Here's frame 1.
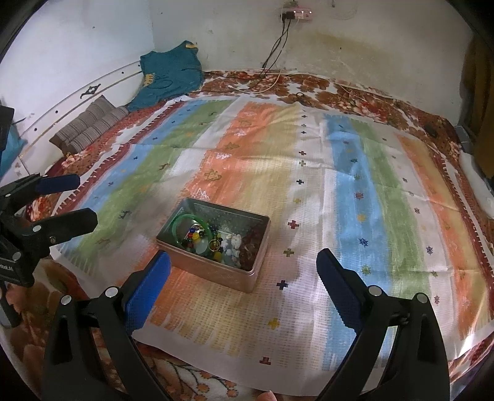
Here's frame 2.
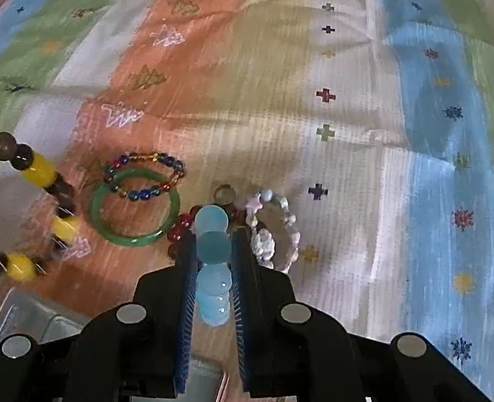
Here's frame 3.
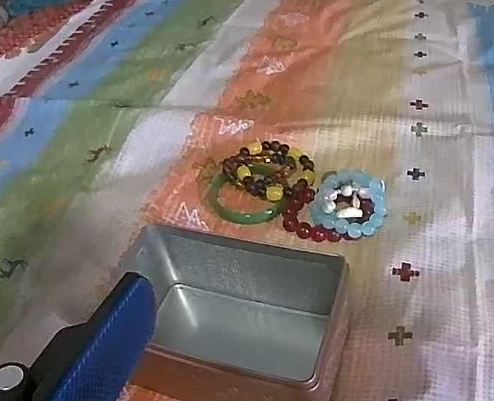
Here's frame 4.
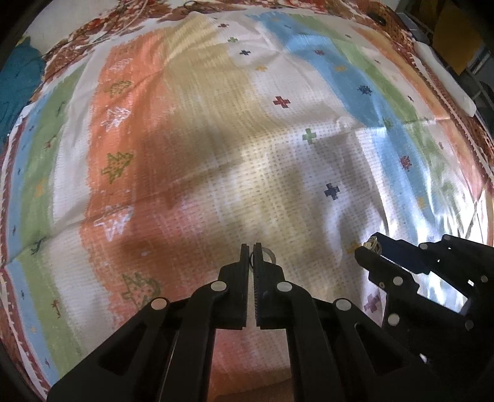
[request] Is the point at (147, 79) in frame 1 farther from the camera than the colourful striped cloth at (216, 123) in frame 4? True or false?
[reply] true
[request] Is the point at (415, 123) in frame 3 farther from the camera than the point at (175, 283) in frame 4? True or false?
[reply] true
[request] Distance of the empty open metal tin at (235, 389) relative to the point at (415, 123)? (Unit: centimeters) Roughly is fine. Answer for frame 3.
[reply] 32 centimeters
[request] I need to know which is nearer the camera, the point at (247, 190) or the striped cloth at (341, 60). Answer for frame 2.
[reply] the point at (247, 190)
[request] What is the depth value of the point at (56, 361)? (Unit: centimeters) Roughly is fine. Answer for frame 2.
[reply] 7 centimeters
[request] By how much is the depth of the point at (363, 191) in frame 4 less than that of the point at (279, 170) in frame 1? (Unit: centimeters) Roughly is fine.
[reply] 26 centimeters
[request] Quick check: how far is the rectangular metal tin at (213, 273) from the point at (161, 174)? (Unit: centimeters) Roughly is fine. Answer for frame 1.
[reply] 29 centimeters
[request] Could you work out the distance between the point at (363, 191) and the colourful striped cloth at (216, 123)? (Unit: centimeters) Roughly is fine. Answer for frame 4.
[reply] 16 centimeters
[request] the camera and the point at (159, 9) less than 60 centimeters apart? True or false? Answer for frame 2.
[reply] true
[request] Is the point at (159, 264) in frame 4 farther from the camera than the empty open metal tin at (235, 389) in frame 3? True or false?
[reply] false
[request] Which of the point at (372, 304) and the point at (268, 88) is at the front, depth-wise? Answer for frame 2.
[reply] the point at (372, 304)
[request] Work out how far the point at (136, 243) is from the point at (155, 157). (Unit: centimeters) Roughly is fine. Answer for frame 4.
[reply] 8 centimeters
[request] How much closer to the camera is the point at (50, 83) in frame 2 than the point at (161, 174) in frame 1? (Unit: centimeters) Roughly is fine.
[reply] 6 centimeters
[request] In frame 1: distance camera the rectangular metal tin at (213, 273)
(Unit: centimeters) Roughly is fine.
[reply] 23 centimeters
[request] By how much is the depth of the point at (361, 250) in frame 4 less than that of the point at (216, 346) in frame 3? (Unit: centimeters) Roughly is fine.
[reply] 19 centimeters
